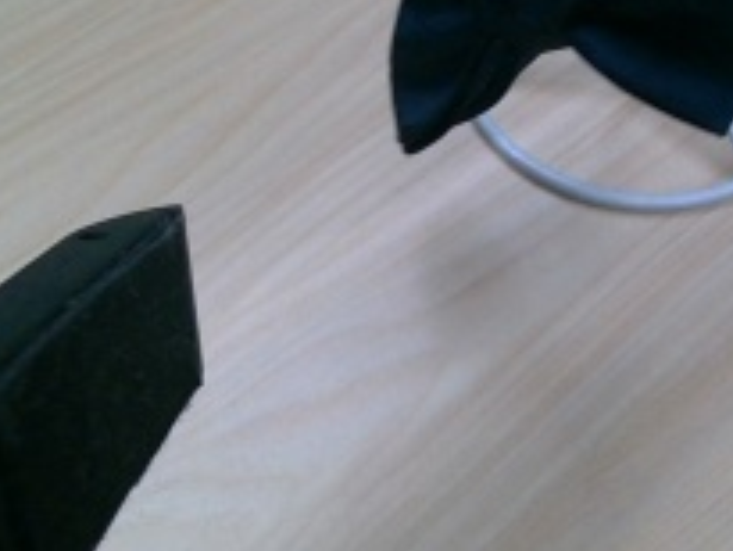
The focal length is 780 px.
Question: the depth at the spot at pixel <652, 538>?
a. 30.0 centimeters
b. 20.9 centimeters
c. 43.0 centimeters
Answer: b

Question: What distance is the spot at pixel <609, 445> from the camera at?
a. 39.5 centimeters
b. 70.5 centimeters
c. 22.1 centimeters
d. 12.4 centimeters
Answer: c

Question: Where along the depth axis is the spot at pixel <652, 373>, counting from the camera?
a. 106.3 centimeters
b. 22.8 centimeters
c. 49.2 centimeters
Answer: b

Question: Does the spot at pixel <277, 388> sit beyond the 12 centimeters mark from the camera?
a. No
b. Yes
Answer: b

